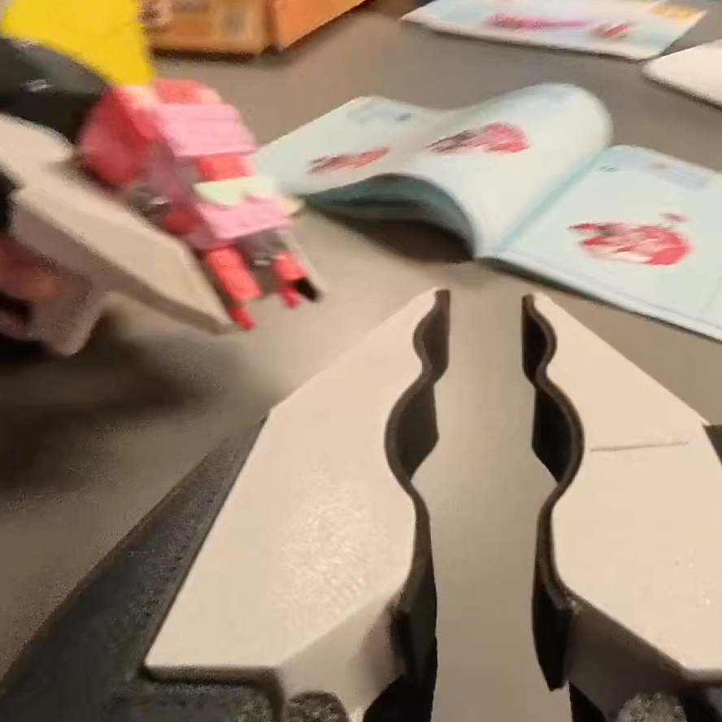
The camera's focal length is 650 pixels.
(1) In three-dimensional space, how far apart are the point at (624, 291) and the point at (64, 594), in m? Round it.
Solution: 0.22 m
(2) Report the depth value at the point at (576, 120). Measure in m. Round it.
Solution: 0.33 m
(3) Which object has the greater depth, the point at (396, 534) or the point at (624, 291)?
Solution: the point at (624, 291)
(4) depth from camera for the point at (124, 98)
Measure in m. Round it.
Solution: 0.19 m
